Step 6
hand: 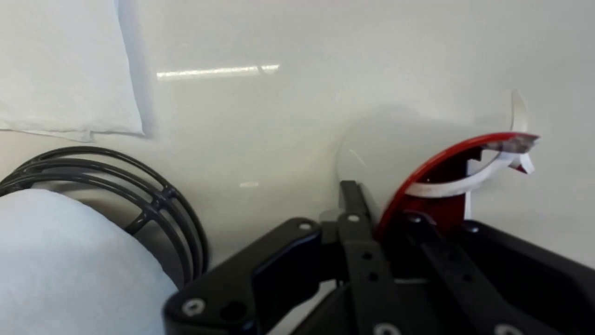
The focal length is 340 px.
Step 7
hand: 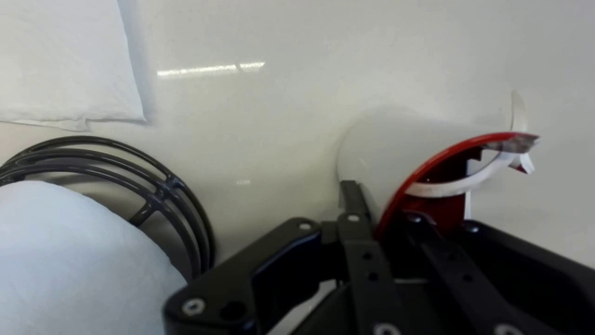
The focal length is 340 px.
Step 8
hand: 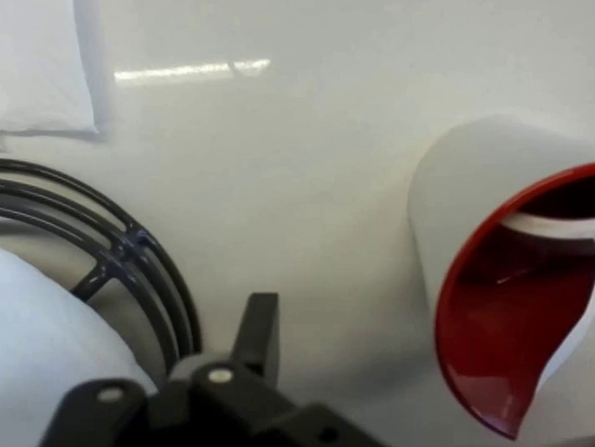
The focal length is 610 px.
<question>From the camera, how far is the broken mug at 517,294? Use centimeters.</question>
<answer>22.7 cm</answer>
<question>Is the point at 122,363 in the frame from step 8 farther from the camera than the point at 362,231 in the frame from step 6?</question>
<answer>yes</answer>
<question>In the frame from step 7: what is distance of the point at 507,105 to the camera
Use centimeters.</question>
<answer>23.2 cm</answer>
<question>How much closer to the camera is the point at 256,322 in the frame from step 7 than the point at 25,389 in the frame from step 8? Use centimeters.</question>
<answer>9.1 cm</answer>
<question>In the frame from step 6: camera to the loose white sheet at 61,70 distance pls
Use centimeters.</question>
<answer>21.9 cm</answer>
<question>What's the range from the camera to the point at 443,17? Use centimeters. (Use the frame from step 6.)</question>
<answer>21.2 cm</answer>
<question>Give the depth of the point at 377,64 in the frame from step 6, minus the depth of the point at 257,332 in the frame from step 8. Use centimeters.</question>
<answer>8.9 cm</answer>
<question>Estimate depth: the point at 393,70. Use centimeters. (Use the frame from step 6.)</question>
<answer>22.4 cm</answer>
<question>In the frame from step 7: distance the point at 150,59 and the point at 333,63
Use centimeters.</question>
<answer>11.6 cm</answer>
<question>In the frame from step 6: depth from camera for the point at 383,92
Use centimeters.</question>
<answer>22.9 cm</answer>
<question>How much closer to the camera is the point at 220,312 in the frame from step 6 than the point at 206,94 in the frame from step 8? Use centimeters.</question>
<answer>17.1 cm</answer>
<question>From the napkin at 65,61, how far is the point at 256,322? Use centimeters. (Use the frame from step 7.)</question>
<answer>20.3 cm</answer>
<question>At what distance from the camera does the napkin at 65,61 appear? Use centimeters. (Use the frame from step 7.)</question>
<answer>20.5 cm</answer>
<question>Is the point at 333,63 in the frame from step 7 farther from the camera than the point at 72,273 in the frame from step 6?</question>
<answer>yes</answer>
